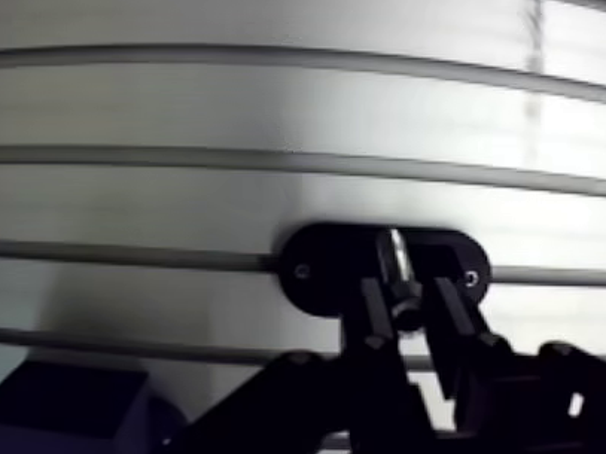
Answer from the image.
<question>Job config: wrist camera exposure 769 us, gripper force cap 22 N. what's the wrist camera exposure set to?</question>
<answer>769 us</answer>
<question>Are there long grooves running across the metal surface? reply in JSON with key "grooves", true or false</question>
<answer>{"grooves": true}</answer>
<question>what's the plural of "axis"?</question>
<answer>axes</answer>
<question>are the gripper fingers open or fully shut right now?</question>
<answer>open, with a gap between them</answer>
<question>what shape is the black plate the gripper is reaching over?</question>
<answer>It's a long oval with rounded ends.</answer>
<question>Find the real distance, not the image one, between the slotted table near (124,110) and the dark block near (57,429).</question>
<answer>~15.1 cm.</answer>
